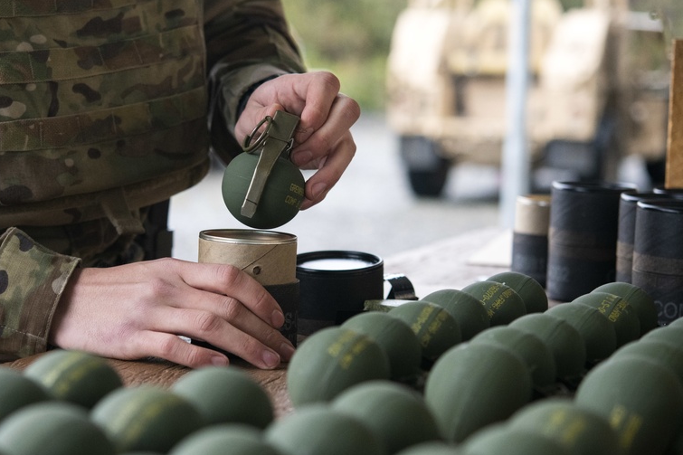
How long is the black cylindrical container located at column 582, row 237 in reality in m?
I'd guess 0.12 m.
From this photo, how wide is the black cylindrical container located at column 582, row 237 in m?
The black cylindrical container located at column 582, row 237: about 0.07 m.
When you look at this photo, can you tell me which of the two, the black cylindrical container located at column 582, row 237 or the cardboard canister located at column 260, row 264, is positioned farther away from the camera that took it?
The farther one is the black cylindrical container.
